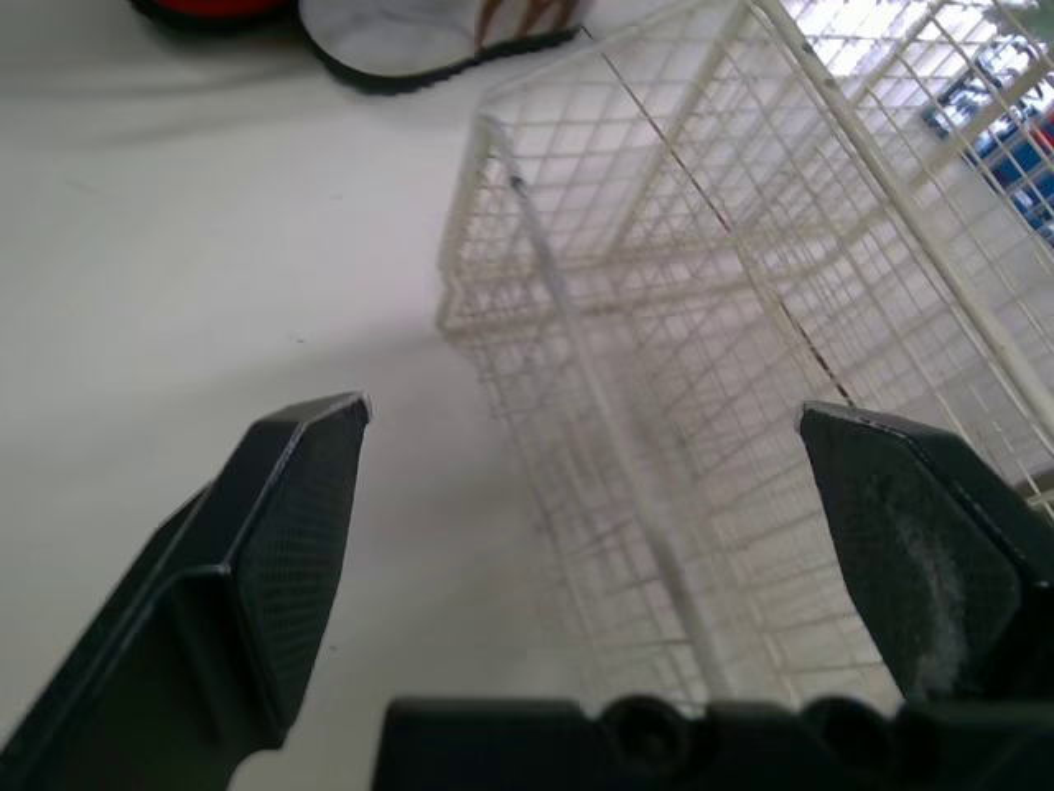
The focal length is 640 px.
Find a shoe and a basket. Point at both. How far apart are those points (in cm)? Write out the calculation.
Shoe: at (382, 45), depth ≈ 29.0 cm
Basket: at (745, 210), depth ≈ 30.3 cm
Difference across the image ≈ 18.5 cm
Depth difference = 30.3 - 29.0 = 1.3 cm
Straight-line distance = √(difference across the image² + depth difference²) = √(18.5² + 1.3²) = 18.5 cm
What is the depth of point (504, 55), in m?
0.309
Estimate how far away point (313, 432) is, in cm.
7.7
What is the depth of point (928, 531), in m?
0.069
